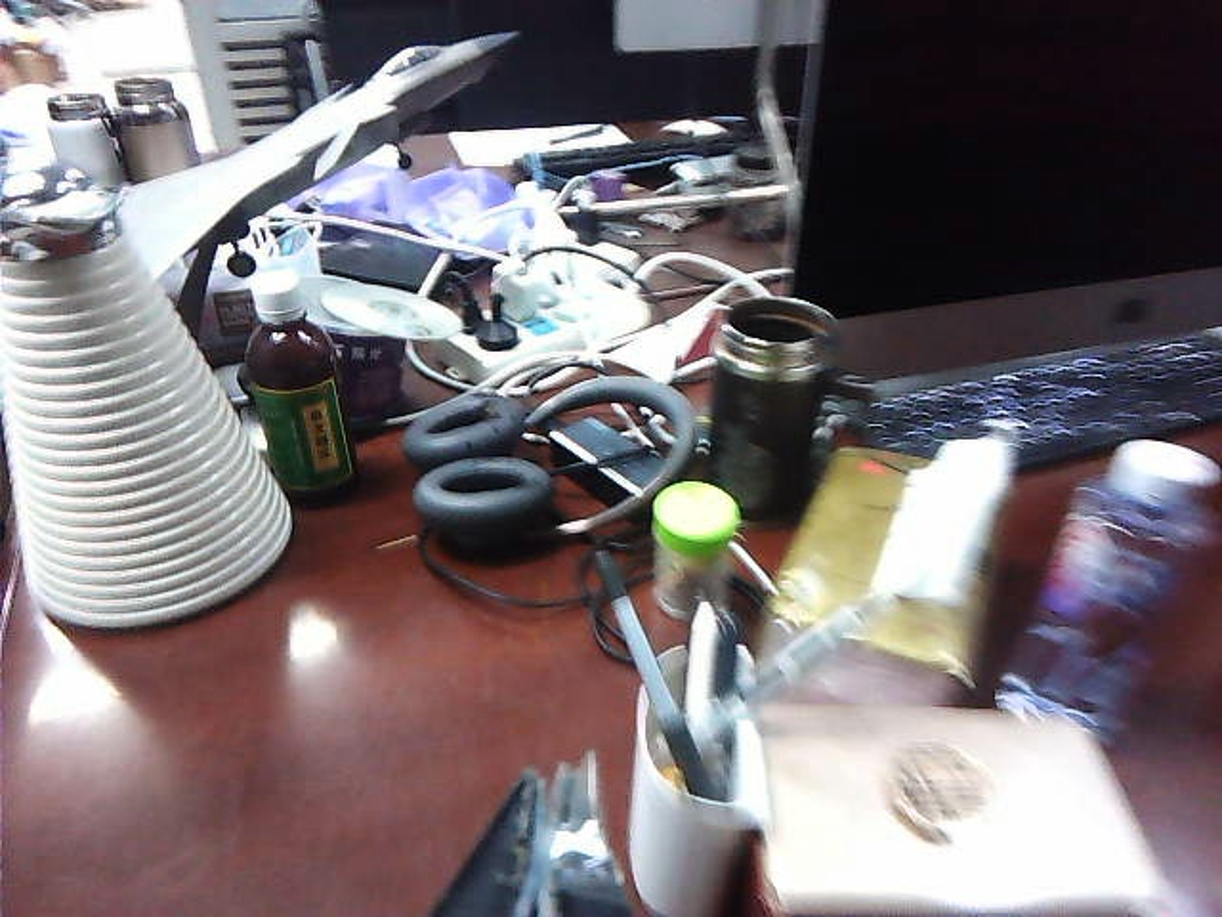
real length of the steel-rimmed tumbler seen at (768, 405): 16.2 cm
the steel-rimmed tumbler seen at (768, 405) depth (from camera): 58.5 cm
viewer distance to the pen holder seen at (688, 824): 36.7 cm
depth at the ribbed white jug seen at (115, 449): 52.1 cm
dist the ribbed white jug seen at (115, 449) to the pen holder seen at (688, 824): 39.7 cm
